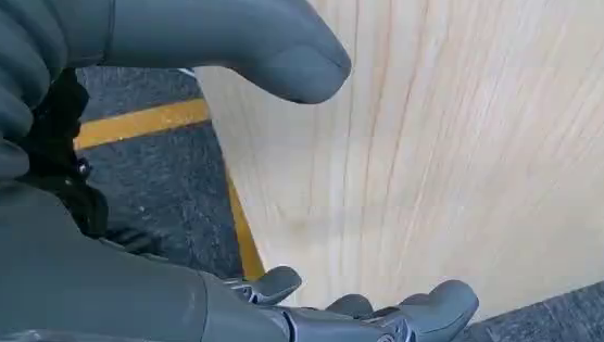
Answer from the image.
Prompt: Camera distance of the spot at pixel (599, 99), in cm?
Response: 25.2 cm

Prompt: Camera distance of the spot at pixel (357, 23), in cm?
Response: 16.5 cm

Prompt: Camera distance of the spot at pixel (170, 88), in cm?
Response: 93.2 cm

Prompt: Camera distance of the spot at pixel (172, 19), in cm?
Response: 8.4 cm

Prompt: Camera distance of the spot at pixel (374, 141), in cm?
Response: 22.7 cm

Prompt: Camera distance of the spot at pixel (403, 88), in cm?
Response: 20.0 cm

